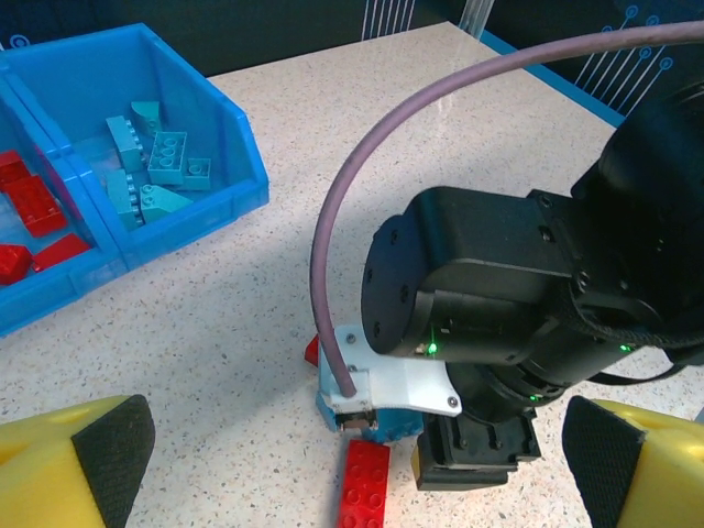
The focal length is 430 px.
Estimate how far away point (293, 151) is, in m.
0.550
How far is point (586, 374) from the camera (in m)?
0.190
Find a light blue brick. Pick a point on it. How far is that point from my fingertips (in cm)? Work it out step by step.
Where the fingertips would meet: pixel (357, 420), depth ≈ 9.3 cm
Light blue brick: pixel (167, 164), depth ≈ 44.5 cm
Ahead = object depth − fingertip depth = 44.5 − 9.3 = 35.2 cm
Right of the fingertips ≈ -19.4 cm
Down from the fingertips ≈ -13.8 cm
Total distance = √(ahead² + right² + down²) = √(35.2² + (-19.4)² + (-13.8)²) = 42.5 cm
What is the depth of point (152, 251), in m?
0.385
